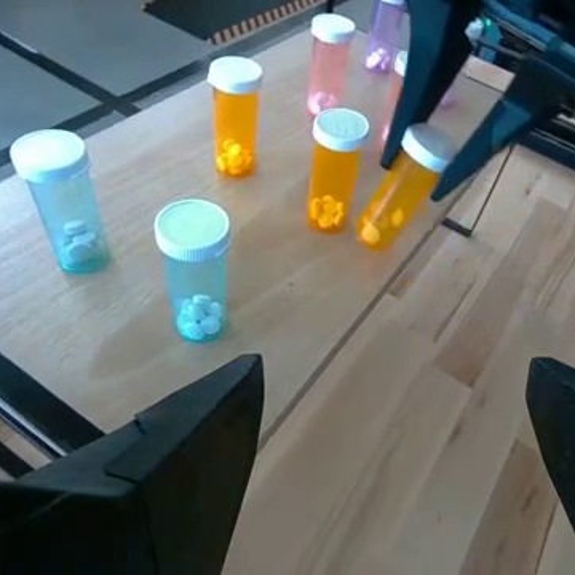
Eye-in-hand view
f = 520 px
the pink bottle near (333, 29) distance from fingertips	11 in
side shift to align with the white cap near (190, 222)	left by 3 in
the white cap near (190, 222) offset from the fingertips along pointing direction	4 in
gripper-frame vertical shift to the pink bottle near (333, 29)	up by 4 in
